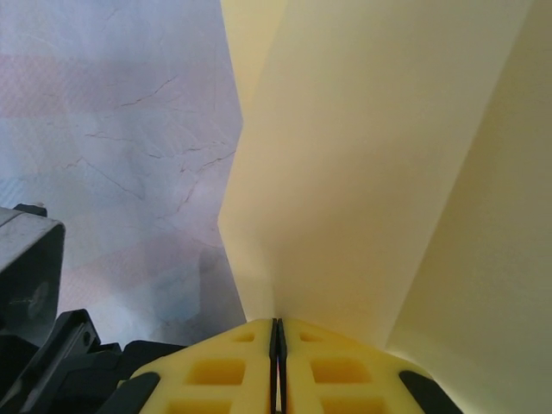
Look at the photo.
larger camera distance the spot at (72,40) or the spot at (445,149)	The spot at (72,40)
Euclidean the spot at (241,347)–the spot at (232,158)	2.4 in
direct distance the spot at (72,40)–the spot at (392,173)	6.5 in
camera depth of the spot at (232,158)	4.4 in
camera range to the spot at (423,98)	2.8 in
viewer distance to the spot at (241,347)	2.9 in
viewer distance to the spot at (392,173)	3.1 in
lens-to-spot at (518,392) distance	2.9 in
